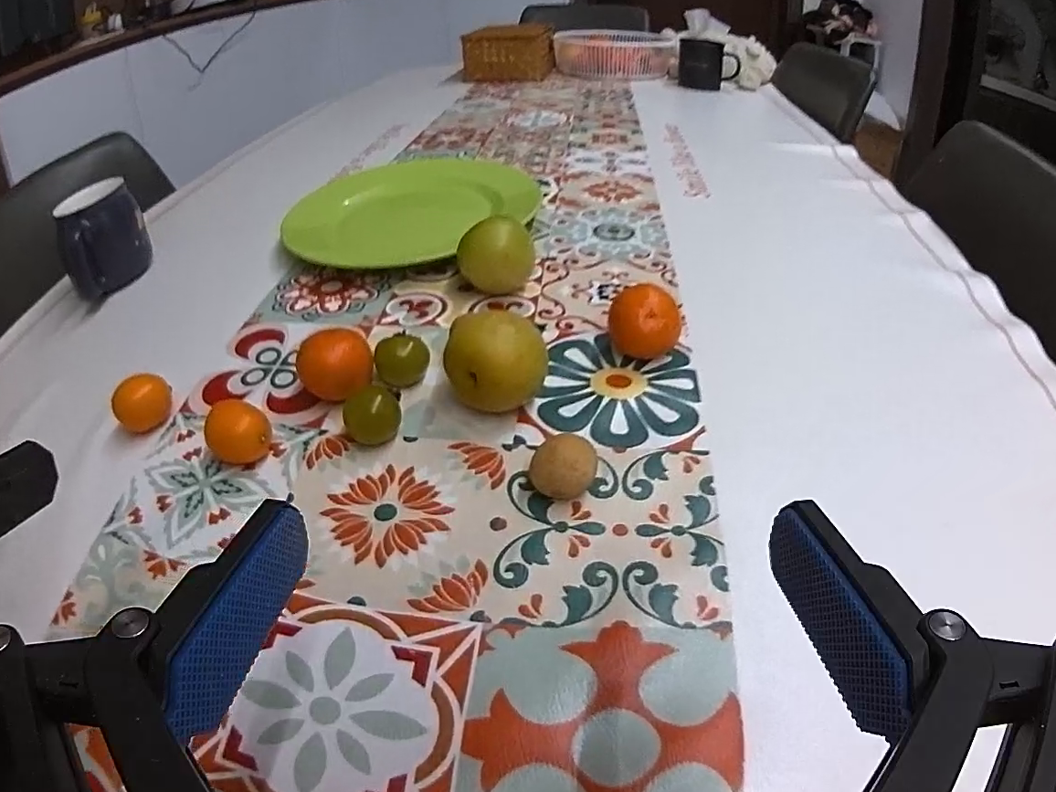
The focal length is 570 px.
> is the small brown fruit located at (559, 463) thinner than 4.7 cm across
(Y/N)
Y
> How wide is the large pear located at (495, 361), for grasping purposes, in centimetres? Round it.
~5 cm
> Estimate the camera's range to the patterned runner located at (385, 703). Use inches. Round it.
~6 in
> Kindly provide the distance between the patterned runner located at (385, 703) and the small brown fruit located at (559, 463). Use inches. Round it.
~5 in
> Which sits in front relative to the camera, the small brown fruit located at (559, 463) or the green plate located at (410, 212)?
the small brown fruit
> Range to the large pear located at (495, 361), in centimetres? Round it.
~25 cm
